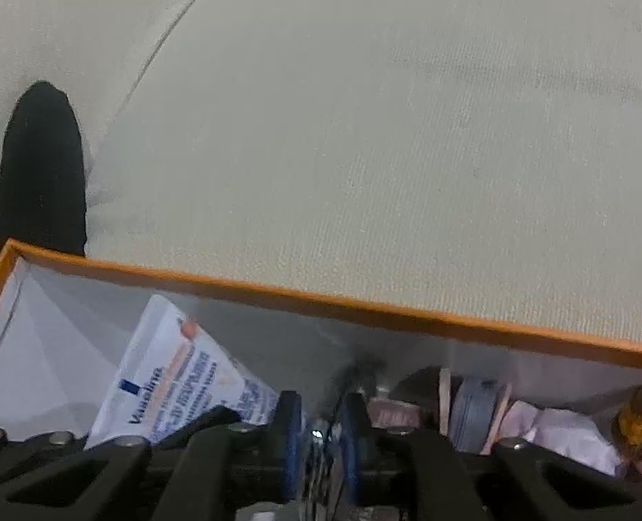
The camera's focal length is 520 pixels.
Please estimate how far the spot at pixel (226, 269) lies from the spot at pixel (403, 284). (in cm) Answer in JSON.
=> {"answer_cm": 10.3}
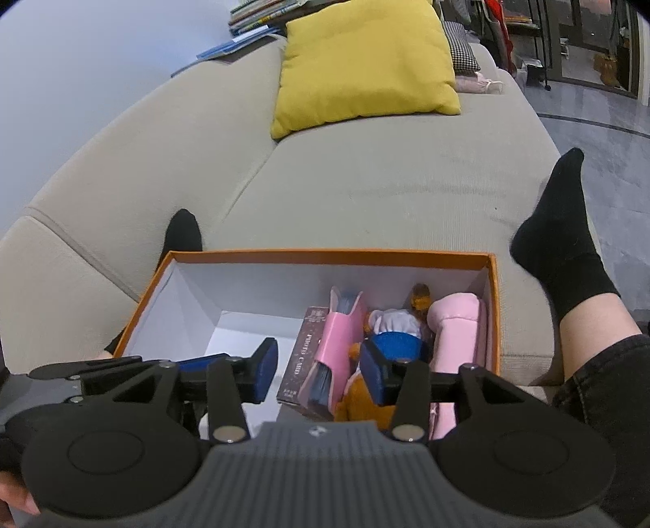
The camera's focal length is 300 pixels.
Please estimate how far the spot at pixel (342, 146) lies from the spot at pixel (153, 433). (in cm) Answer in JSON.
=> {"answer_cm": 56.1}
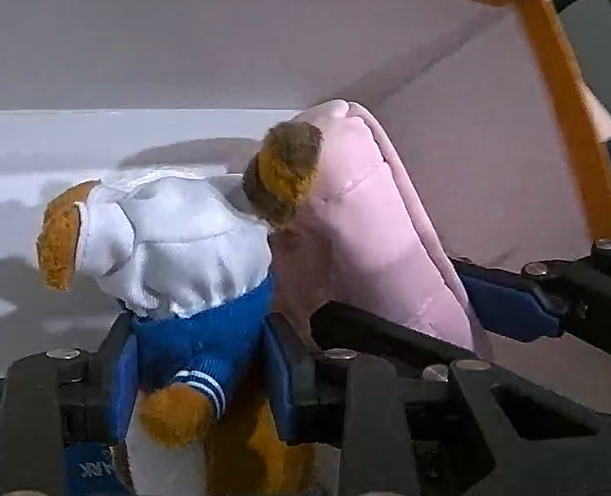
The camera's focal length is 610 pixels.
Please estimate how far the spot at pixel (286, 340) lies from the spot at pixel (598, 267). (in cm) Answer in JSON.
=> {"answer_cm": 10.6}
